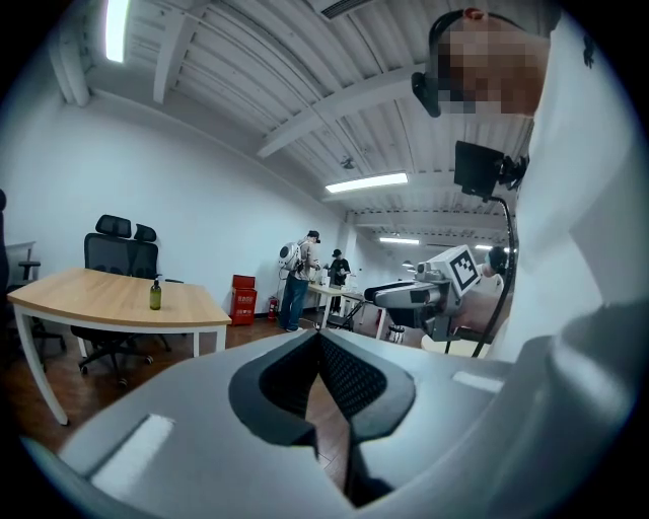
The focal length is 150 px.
I want to know how far the surface at (202, 186) is from the camera. The range from the camera to the surface at (202, 186) is 4.3 feet.
is the surface at (315, 219) more distant from the lens than the surface at (323, 310) no
Which is further into the scene, the surface at (412, 180) or the surface at (368, 257)? Looking at the surface at (412, 180) and the surface at (368, 257), the one further back is the surface at (368, 257).
